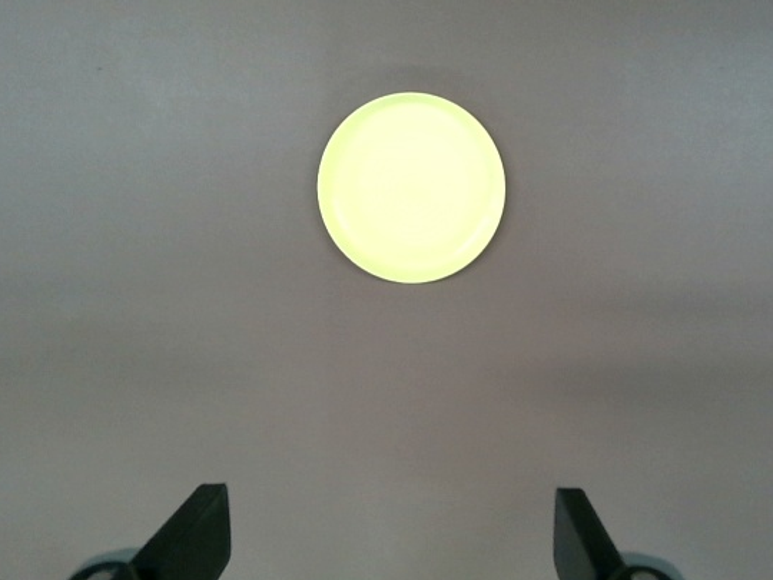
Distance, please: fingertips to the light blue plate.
I don't see any light blue plate in this image.
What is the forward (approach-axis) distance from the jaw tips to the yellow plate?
0.414 meters
